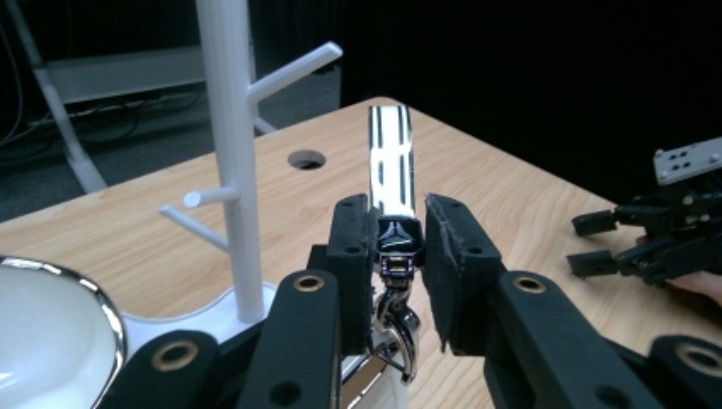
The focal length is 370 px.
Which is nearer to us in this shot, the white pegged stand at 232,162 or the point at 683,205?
white pegged stand at 232,162
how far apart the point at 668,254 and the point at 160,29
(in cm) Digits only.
195.1
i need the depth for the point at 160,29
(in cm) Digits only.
164.4
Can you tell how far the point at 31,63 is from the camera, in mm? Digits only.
1184
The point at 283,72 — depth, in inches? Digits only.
6.6
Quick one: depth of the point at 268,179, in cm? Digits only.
44.1
